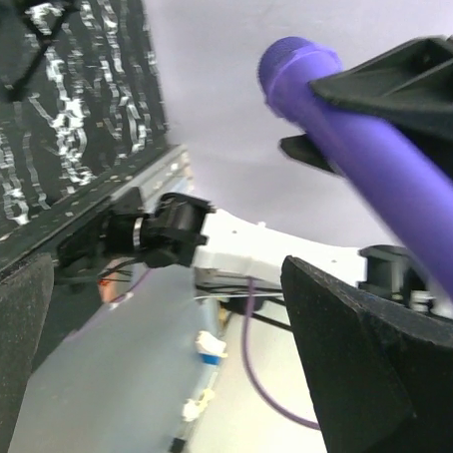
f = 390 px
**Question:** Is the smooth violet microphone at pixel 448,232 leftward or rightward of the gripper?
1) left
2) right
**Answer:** 2

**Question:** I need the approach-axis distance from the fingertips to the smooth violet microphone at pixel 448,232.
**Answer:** 1.3 centimetres

